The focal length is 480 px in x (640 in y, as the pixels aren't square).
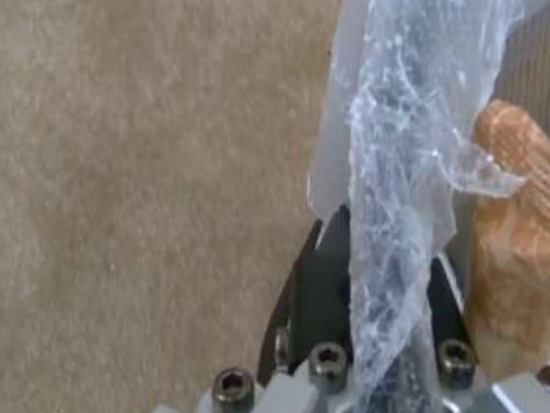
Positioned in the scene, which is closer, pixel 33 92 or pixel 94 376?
pixel 94 376

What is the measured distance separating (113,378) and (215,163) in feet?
0.532

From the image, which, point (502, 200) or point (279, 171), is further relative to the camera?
point (279, 171)

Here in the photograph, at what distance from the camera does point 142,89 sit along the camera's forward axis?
1.490 feet

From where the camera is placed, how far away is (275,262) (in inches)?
16.39

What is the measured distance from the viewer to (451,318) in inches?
4.20

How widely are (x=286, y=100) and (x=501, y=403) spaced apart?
413 millimetres

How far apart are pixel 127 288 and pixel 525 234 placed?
1.082ft

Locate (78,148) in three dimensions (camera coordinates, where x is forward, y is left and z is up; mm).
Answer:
(423, 166, 36)

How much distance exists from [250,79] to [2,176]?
22.3 cm

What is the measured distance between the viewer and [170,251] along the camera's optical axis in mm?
404

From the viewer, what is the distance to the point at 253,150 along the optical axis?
452mm

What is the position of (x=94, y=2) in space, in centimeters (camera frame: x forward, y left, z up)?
(47.8, 17.0, 14.4)

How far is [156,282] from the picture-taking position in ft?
1.291

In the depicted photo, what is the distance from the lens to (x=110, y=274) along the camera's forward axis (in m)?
0.390

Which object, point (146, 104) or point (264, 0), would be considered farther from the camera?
point (264, 0)

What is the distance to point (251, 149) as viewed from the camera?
0.452 metres

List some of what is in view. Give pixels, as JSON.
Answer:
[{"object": "twisted bag", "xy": [393, 186]}]
